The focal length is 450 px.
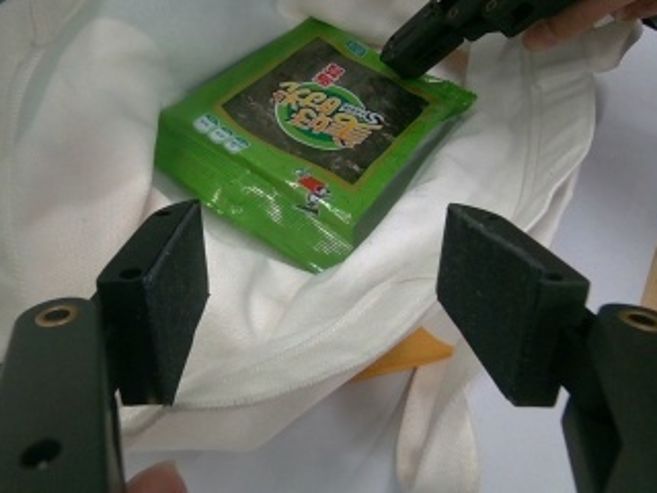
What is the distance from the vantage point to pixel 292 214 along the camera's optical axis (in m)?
0.201

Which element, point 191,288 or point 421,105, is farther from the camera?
point 421,105

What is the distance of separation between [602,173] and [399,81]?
0.139 meters

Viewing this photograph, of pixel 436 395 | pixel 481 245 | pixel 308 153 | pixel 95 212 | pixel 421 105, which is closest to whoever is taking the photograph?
pixel 481 245

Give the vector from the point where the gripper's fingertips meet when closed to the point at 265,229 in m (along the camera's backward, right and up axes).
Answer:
(-0.097, -0.025, 0.003)

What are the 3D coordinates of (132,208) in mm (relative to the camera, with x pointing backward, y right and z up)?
(-157, -71, 14)

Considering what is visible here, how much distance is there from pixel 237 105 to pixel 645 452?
0.213 metres

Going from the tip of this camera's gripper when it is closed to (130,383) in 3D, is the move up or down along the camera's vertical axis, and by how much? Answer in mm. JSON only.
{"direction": "down", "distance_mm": 29}

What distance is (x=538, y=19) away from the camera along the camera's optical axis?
0.204m

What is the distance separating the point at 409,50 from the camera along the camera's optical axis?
24.2 cm

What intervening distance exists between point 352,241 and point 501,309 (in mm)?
112

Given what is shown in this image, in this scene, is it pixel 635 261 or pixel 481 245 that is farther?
pixel 635 261

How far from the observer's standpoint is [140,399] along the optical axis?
7.8 cm

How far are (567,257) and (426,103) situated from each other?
0.112 meters

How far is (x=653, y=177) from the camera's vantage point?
0.290 meters

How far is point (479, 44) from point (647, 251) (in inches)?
5.98

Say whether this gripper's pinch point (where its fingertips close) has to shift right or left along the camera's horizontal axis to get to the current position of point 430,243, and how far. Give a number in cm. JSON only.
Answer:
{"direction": "right", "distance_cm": 4.4}

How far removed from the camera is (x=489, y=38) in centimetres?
26.7

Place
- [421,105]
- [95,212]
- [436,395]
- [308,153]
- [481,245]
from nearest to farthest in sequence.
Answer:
[481,245], [95,212], [436,395], [308,153], [421,105]

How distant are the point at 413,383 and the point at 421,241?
62 mm

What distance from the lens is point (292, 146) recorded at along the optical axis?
0.220 metres

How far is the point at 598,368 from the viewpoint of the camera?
0.068 metres

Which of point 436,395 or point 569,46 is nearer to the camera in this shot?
point 436,395

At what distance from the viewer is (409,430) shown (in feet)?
0.609

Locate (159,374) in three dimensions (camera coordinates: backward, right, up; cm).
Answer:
(-7.7, -3.0, -2.3)

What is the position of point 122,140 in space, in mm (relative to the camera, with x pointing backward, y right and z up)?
(-162, -78, 40)

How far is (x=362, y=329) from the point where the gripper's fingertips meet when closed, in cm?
4.6
